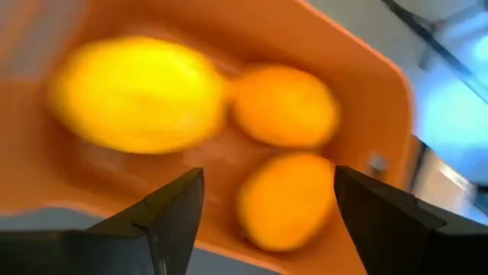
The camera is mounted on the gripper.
Still short of the yellow lemon at 137,91 after the jaws advance 0.7 in straight ahead? Write 1 for yes and 0 for no.
1
Which way in the onboard image, up or down, gets the tool pointing at the yellow lemon at 137,91?
Up.
Figure out whether the yellow lemon at 137,91 lies left or right of the hand.
Left.
